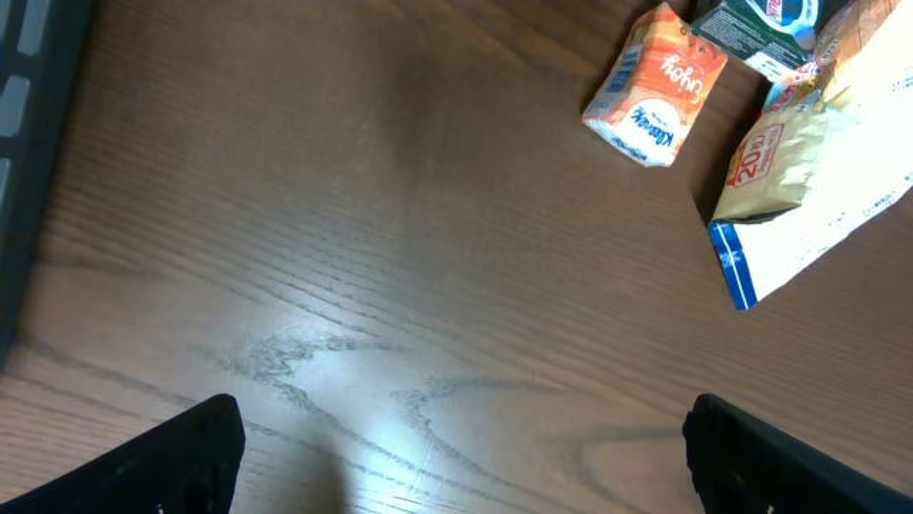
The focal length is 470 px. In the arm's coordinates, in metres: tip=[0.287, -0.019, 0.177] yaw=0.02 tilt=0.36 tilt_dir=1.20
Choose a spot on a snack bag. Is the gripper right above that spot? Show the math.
Snack bag: pixel (642, 112)
Going straight down, the gripper lands at: (412, 277)
Gap right in the picture ≈ 0.121 m
Gap up in the picture ≈ 0.095 m
Picture right, in the arm's axes = (cos(yaw), sin(yaw)) = (cos(0.02), sin(0.02)) = (1.000, 0.020)
Picture up, in the arm's axes = (-sin(yaw), cos(yaw)) = (-0.020, 1.000)
Move = gap right × picture right + gap up × picture up = 0.121 × (1.000, 0.020) + 0.095 × (-0.020, 1.000) = (0.119, 0.097) m
New position = tip + move = (0.287, -0.019) + (0.119, 0.097) = (0.406, 0.078) m
Length of the move = √(0.119² + 0.097²) = 0.154 m
Lined up (within 0.02 m)? 0.154 ≥ 0.02, so no
